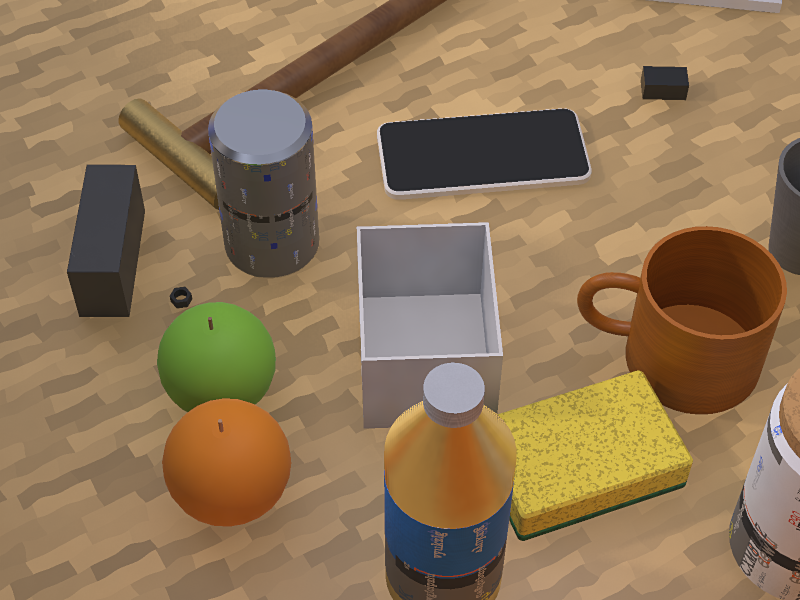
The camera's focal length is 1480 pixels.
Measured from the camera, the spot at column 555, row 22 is one hundred eighteen centimetres away.
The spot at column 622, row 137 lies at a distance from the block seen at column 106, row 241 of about thirty-nine centimetres.
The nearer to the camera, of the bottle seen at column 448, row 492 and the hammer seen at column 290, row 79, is the bottle.
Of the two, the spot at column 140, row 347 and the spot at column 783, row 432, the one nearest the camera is the spot at column 783, row 432.
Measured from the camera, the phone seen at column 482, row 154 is one hundred eight centimetres away.
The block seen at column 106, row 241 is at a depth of ninety-seven centimetres.
